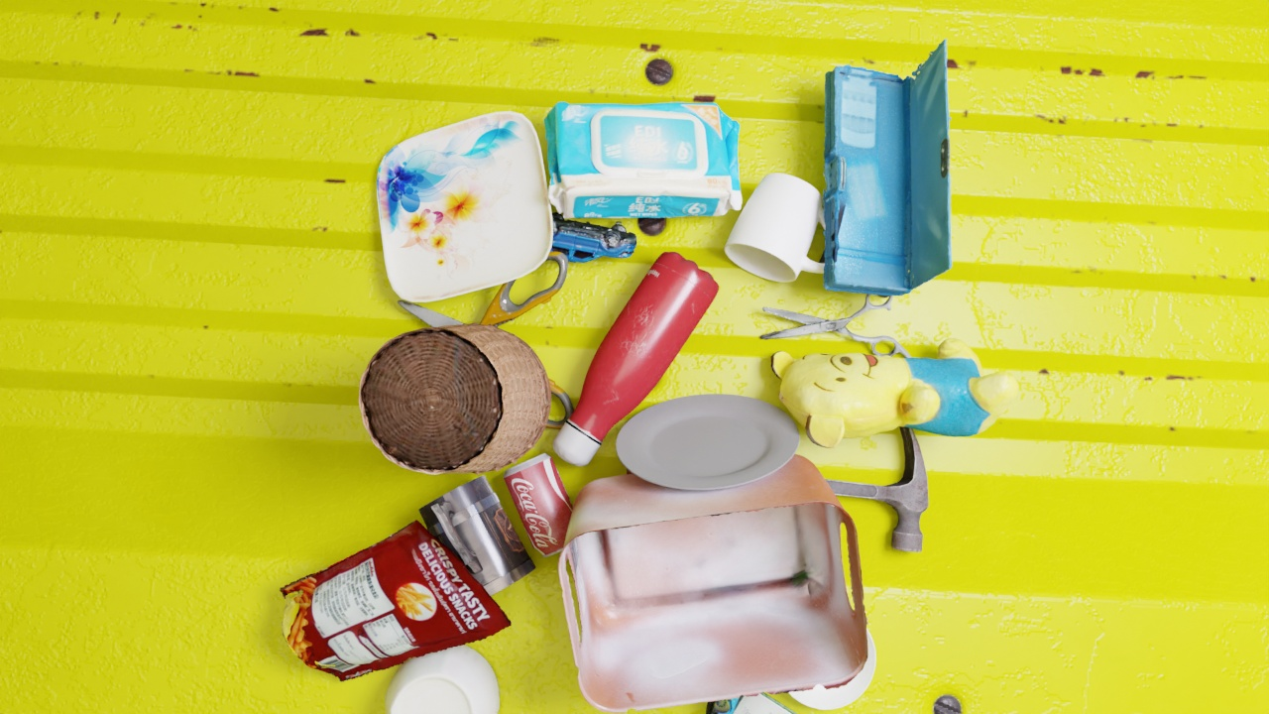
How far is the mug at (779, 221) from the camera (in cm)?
93.9
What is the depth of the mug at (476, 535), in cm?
89.8
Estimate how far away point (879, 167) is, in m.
0.832
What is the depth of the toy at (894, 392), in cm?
90.5
